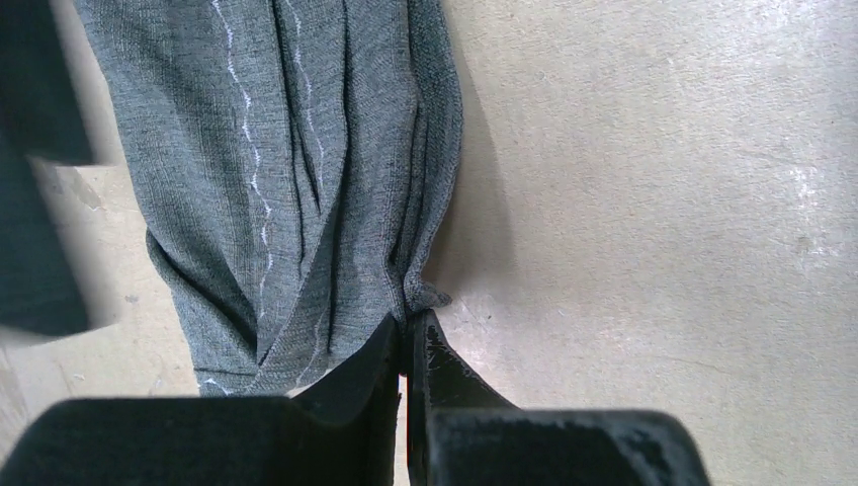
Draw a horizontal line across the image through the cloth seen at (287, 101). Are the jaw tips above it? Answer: no
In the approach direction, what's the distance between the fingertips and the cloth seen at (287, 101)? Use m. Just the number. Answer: 0.071
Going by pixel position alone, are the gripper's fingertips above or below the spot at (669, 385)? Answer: above
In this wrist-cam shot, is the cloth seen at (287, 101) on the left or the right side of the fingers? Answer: left
